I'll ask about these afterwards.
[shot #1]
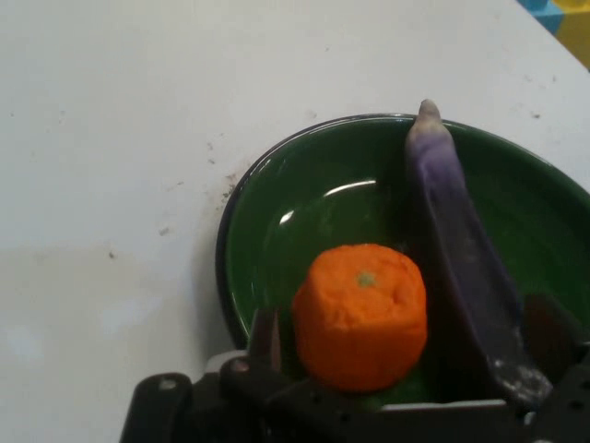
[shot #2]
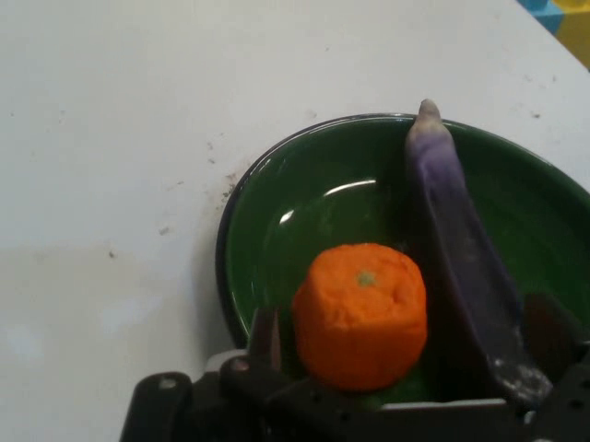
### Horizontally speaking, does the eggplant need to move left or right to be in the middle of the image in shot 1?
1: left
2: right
1: left

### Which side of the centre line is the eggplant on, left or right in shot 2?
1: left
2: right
2: right

